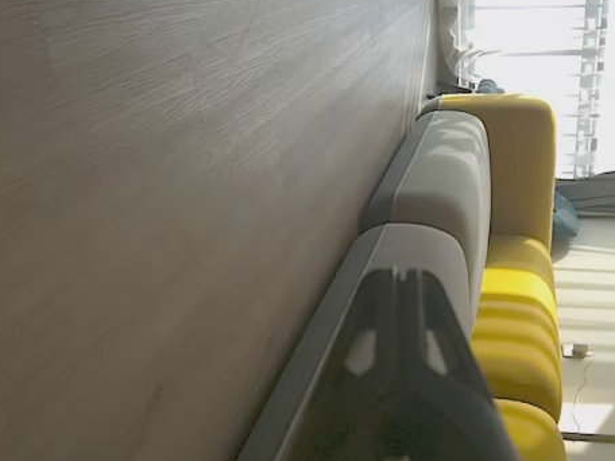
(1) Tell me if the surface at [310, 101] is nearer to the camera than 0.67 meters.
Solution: nope
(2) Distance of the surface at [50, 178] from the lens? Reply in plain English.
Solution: The z-distance from the camera to the surface at [50, 178] is 0.8 meters.
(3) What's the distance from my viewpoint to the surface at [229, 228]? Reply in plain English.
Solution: The surface at [229, 228] lies at roughly 1.2 meters from the camera.
